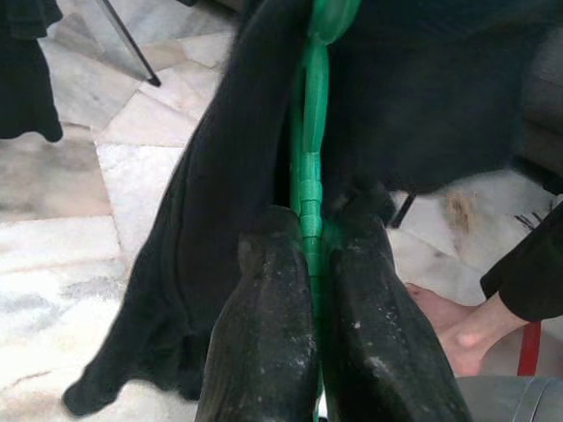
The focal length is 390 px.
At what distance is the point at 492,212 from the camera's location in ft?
4.049

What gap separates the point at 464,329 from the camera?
73.2 cm

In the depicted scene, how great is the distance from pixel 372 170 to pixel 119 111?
1076 mm

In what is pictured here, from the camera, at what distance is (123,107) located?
1063 mm

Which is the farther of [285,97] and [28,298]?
[28,298]

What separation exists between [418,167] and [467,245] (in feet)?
3.652

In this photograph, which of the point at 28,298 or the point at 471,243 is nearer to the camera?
the point at 28,298

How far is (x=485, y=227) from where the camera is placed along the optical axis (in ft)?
3.900

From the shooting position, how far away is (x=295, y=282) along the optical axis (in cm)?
6.3

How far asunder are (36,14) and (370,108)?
68.3cm

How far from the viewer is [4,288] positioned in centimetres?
73.4

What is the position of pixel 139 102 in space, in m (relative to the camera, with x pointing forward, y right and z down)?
(1.088, -0.403, -0.306)

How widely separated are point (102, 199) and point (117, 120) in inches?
10.22

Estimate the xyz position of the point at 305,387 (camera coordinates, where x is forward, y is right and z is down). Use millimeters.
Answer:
(52, 3, 24)

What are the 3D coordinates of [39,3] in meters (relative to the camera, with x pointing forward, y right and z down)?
(0.581, -0.369, -0.316)

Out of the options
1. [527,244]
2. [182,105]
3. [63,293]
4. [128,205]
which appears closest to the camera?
[527,244]

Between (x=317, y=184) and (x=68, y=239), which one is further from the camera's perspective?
(x=68, y=239)

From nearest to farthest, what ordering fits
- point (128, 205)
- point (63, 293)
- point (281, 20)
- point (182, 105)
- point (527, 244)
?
1. point (281, 20)
2. point (527, 244)
3. point (63, 293)
4. point (128, 205)
5. point (182, 105)

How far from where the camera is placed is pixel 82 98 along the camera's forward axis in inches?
41.16

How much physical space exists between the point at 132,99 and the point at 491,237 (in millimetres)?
1131

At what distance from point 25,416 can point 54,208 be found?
42.0cm

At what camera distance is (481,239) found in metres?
1.150

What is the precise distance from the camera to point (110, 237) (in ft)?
2.777
